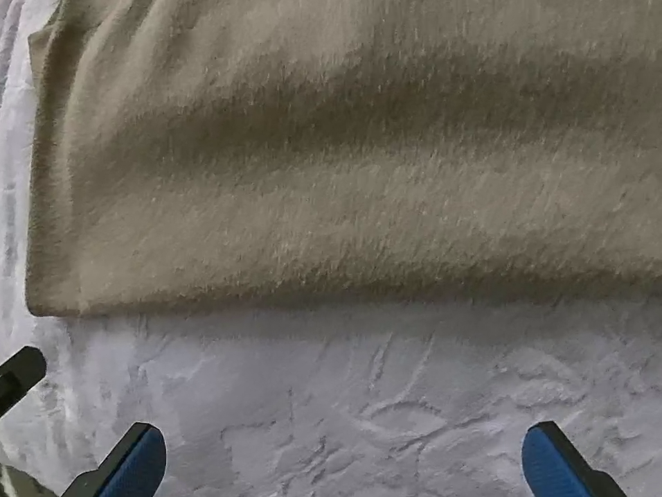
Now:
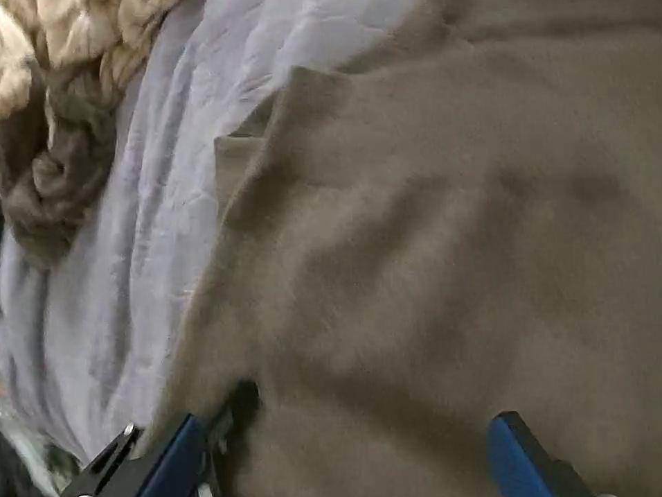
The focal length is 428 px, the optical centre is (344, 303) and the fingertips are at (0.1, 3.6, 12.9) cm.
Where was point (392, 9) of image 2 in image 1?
out of view
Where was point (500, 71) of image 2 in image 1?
out of view
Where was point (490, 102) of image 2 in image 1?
out of view
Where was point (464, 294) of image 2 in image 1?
[187, 6]
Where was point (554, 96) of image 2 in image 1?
out of view
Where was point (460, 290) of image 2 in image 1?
[183, 7]
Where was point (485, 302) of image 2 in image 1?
[206, 6]
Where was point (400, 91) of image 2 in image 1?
out of view
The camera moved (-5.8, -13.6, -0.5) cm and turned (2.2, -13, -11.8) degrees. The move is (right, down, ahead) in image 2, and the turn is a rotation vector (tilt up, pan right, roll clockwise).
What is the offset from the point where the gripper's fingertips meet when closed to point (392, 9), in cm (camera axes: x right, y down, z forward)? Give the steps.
In image 1: out of view, so can't triangulate
Depth ≈ 21.5 cm
Right of the camera ≈ 2.9 cm
Down from the camera ≈ -17.9 cm
Offset = (right, down, depth) - fingertips = (2.9, -17.9, 21.5) - (0.1, 3.6, 12.9) = (2.8, -21.5, 8.6) cm
Is that point where the fingertips would close? no
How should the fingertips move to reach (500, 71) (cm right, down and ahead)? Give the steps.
In image 1: out of view, so can't triangulate
Depth ≈ 17.4 cm
Right of the camera ≈ 7.5 cm
Down from the camera ≈ -11.1 cm
Offset = (right, down, depth) - fingertips = (7.5, -11.1, 17.4) - (0.1, 3.6, 12.9) = (7.4, -14.7, 4.5) cm
Is that point where the fingertips would close? no
